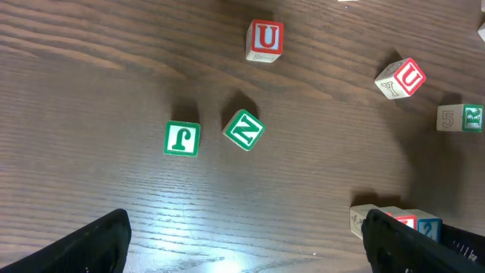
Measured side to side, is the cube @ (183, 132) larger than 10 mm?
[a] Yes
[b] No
[a] Yes
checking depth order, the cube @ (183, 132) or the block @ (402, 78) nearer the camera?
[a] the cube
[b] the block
[a] the cube
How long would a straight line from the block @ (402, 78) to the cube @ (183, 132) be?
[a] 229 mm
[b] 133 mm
[a] 229 mm
